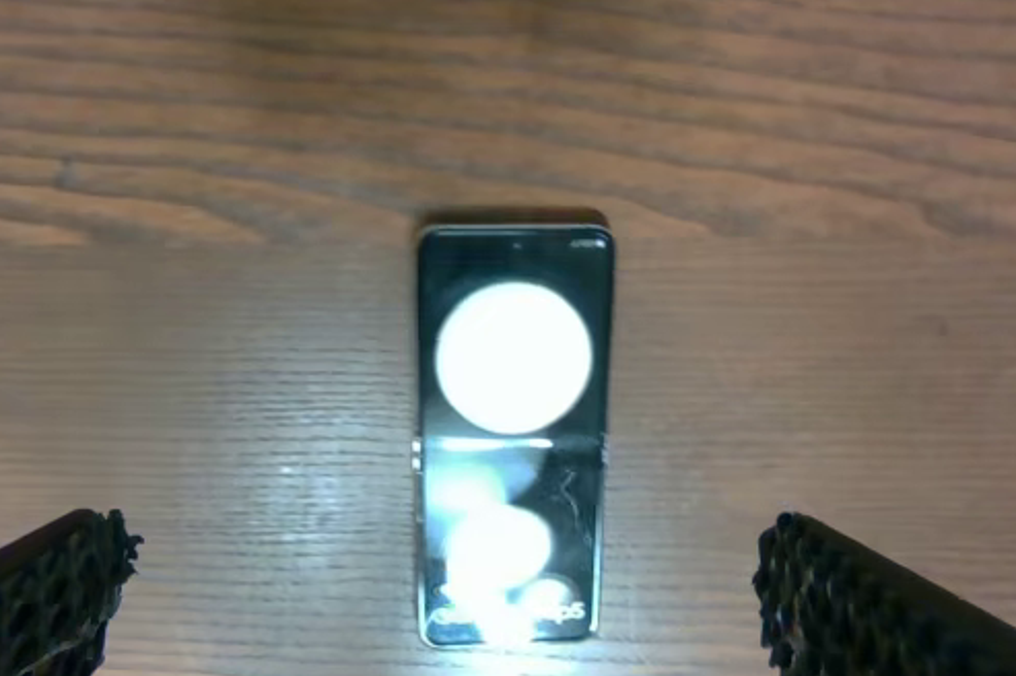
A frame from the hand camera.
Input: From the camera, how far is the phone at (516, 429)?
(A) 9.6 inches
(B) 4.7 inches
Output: A
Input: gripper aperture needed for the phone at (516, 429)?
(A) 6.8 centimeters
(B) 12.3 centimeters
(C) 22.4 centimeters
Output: A
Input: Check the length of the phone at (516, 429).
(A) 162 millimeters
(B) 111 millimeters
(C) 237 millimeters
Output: A
